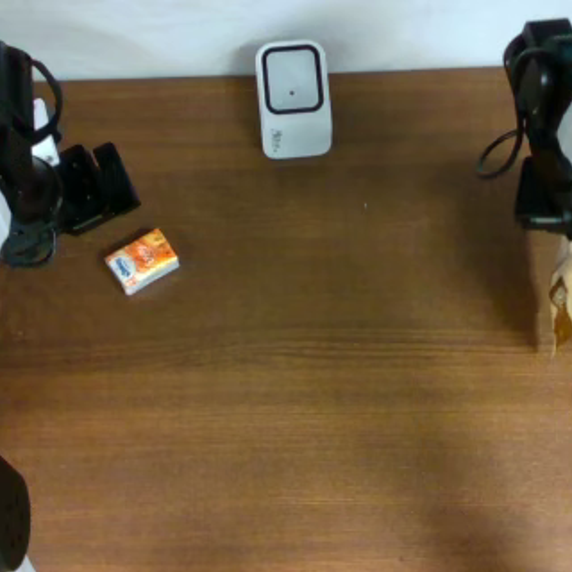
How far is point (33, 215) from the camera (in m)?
0.681
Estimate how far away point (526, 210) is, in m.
0.771
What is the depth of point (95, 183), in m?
0.721
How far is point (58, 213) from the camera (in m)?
0.699
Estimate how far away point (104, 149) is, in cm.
75.0
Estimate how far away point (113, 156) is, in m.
0.748
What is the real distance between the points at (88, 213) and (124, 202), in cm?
3.5
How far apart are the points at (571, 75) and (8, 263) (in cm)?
51.2
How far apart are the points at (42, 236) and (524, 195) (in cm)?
44.9
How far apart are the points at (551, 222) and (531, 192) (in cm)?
3.5
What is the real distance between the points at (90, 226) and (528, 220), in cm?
40.7
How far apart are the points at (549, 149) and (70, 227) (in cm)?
41.5
